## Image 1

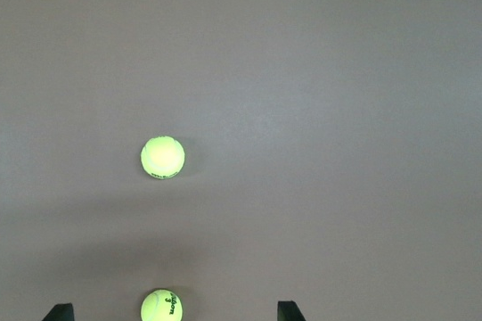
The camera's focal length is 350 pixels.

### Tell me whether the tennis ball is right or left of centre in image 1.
Left

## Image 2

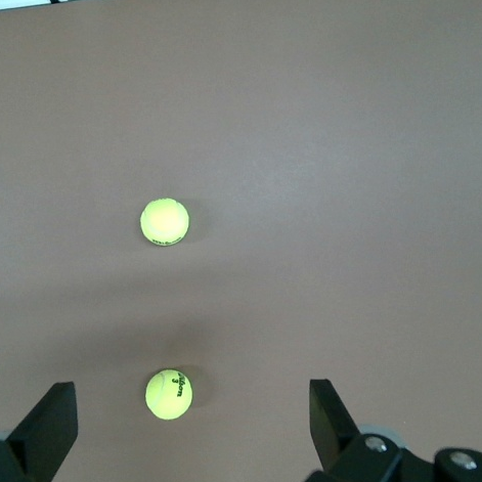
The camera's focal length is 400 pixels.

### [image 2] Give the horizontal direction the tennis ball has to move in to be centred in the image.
Right

